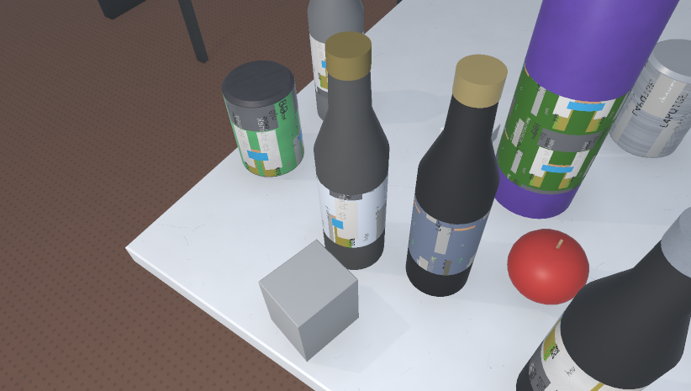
Q: Compared with the bottle located at (456, 182), is the spot at (634, 356) closer to the camera? Format: JSON
A: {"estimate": true}
Q: For this photo, is the box located at (311, 298) or the spot at (302, 81) closer to the camera? Format: JSON
A: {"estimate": "box located at (311, 298)"}
Q: Tell me the distance from the viewpoint to the can located at (661, 102). Give it in cm. Format: JSON
A: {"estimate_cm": 48.9}
Q: The spot at (112, 182) and the spot at (340, 223): which is further from the camera? Format: JSON
A: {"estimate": "spot at (112, 182)"}
Q: depth check: the spot at (311, 133) vs the spot at (371, 215), which is farther
Format: JSON
A: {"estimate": "spot at (311, 133)"}
Q: Give me the direct distance from the spot at (634, 356) to the box located at (311, 298). Give it in cm. Format: JSON
A: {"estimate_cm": 21.3}
Q: how far away is the can located at (661, 102) from the bottle located at (456, 182)
Give it in cm. Format: JSON
A: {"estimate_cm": 30.4}
Q: Determine whether the spot at (672, 276) is positioned at a distance of less than 50 centimetres from the camera. Format: JSON
A: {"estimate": true}
